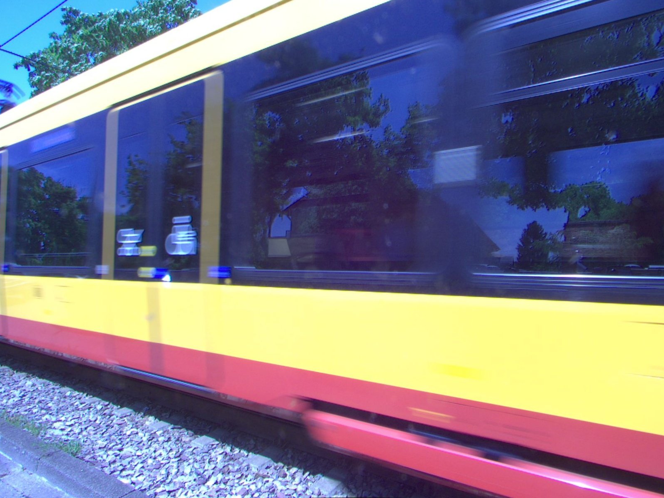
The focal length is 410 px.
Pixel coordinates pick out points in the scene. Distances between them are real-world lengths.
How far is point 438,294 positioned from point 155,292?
2.51 m

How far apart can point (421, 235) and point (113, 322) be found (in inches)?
125

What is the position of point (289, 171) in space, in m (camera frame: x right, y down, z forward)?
(-0.59, -1.06, 5.85)

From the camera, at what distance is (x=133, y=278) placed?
12.0ft

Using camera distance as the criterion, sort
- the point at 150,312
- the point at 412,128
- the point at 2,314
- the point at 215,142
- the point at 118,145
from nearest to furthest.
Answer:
the point at 412,128, the point at 215,142, the point at 150,312, the point at 118,145, the point at 2,314

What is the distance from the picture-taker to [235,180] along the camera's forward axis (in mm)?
3882

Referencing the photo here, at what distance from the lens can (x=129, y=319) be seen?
376 centimetres

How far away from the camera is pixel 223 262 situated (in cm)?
308

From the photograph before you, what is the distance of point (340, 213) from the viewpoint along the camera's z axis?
5415mm

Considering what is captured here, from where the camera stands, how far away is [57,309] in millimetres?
4609

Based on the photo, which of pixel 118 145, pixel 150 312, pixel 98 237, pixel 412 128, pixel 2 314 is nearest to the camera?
pixel 412 128

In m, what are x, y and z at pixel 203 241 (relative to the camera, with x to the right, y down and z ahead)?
(-0.98, -0.05, 3.17)

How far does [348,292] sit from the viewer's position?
2355mm

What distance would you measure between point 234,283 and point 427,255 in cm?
150

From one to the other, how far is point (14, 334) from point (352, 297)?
516 cm

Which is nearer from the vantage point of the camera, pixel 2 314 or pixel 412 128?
pixel 412 128

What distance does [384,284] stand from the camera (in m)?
2.23

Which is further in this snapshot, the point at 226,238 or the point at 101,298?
the point at 101,298

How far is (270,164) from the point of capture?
567 centimetres

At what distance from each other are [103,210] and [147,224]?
1129 mm

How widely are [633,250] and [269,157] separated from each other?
4488mm

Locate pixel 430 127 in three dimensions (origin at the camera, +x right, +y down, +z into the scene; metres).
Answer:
(0.53, -0.62, 2.15)

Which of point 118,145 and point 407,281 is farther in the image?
point 118,145
